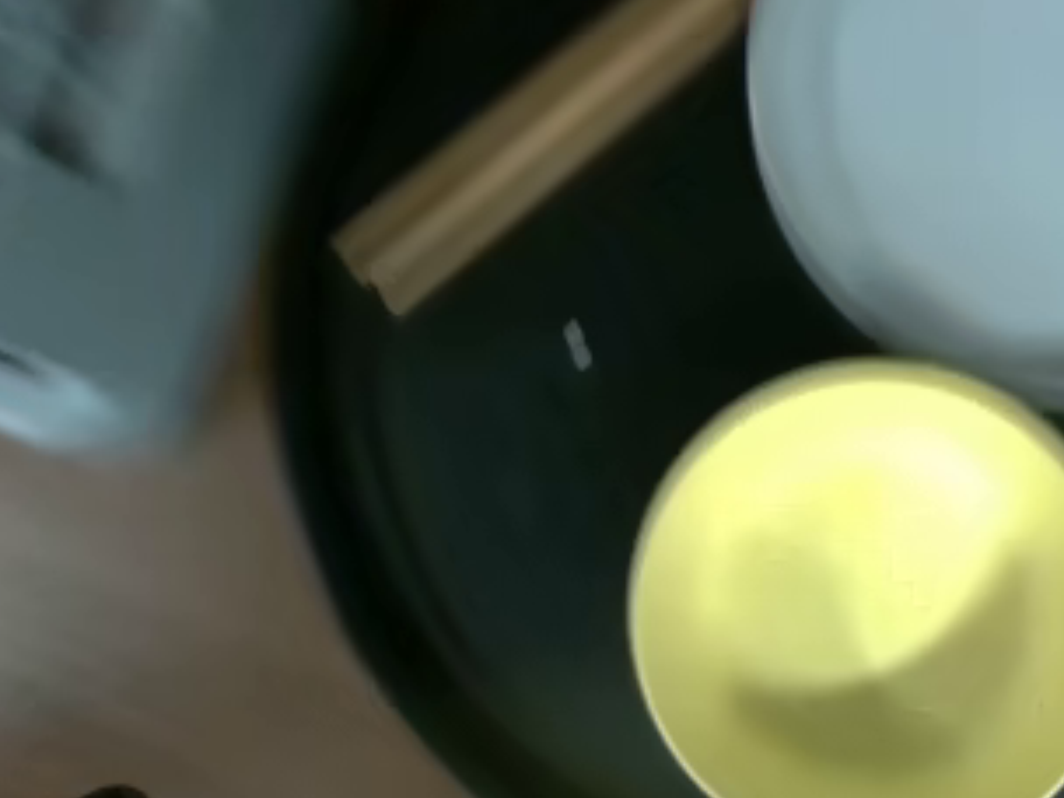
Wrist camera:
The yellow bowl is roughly 0.122 metres across.
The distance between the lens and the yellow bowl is 0.306 metres.
